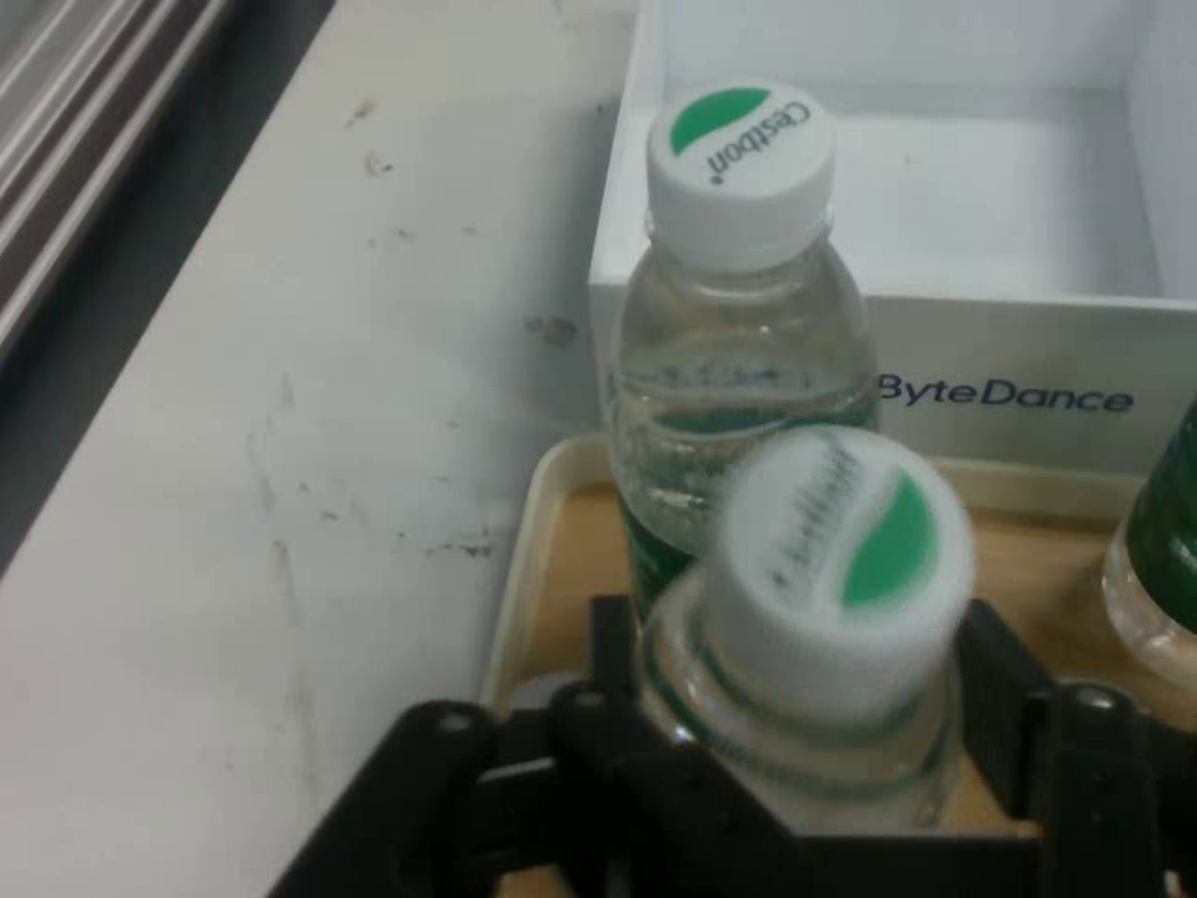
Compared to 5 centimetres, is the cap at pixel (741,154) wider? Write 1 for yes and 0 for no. 0
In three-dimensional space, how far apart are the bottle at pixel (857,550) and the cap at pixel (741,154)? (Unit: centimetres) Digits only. 7.6
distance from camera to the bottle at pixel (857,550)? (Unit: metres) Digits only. 0.144
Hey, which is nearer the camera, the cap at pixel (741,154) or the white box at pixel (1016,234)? cap
